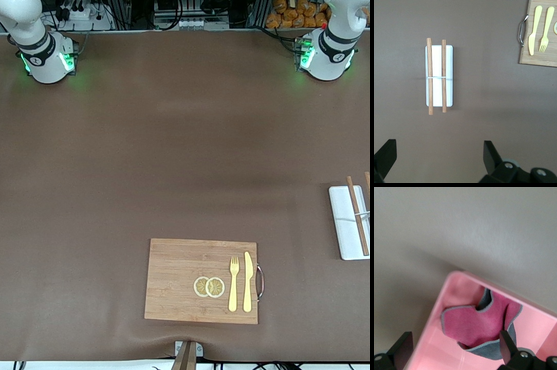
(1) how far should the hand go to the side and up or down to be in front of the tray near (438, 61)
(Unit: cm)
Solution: 3.1 centimeters left and 14.6 centimeters up.
